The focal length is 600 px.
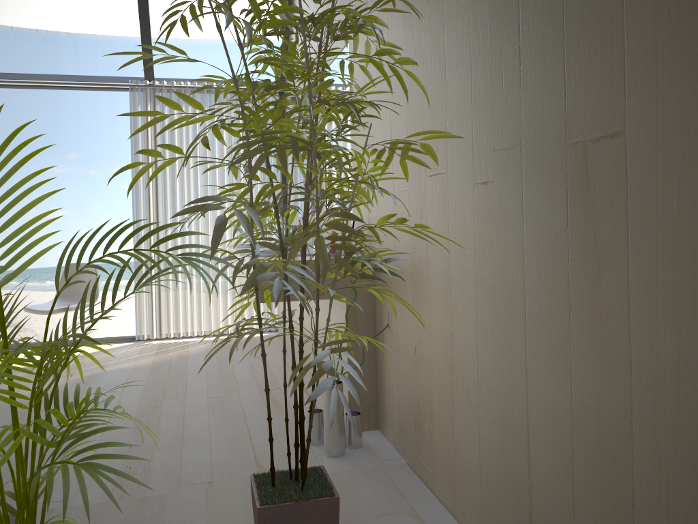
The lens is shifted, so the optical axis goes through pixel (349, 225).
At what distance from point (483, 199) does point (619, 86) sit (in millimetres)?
585

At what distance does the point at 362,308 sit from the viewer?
269cm

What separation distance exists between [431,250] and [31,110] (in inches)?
563

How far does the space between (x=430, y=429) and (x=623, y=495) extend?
100 centimetres

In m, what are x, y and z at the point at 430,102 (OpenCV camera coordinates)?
(0.27, -0.41, 2.01)

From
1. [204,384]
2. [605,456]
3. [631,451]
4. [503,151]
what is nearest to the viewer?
[631,451]

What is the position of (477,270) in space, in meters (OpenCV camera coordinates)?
(0.36, 0.13, 1.71)

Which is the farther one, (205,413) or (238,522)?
(205,413)

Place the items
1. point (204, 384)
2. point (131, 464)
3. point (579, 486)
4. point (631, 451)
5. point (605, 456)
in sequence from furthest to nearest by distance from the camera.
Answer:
point (204, 384) > point (131, 464) > point (579, 486) > point (605, 456) > point (631, 451)

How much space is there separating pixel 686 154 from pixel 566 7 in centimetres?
46

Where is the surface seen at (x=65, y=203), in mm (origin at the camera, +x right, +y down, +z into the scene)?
(-6645, -518, 14157)

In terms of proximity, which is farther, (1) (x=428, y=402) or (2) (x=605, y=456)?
(1) (x=428, y=402)

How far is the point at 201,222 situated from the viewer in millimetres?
4974

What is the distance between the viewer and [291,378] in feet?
4.54

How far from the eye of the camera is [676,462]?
1.01 meters

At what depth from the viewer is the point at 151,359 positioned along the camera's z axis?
13.9ft

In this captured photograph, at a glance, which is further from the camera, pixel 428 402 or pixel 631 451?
pixel 428 402

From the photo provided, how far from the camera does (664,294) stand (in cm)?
102

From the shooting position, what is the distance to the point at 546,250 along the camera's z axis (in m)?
1.37

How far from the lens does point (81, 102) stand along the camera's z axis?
563 inches

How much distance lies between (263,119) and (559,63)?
2.15ft

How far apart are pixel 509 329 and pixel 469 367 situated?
0.28 meters

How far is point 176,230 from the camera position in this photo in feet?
16.0
